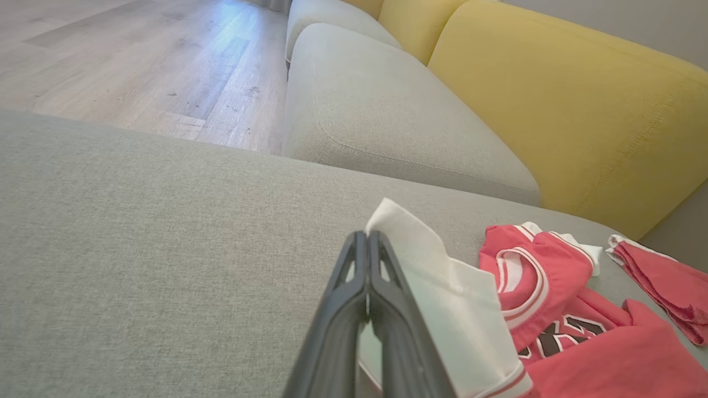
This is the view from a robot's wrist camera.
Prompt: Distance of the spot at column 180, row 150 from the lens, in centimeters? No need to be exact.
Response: 34 centimeters

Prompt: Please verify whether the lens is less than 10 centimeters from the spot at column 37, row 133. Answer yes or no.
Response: No

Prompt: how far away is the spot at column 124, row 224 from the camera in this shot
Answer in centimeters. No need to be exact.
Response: 23 centimeters

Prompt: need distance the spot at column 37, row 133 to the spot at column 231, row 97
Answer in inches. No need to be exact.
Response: 44 inches

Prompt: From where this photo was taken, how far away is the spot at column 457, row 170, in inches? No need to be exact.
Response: 24 inches

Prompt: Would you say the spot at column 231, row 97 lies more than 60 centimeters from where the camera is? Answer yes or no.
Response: Yes

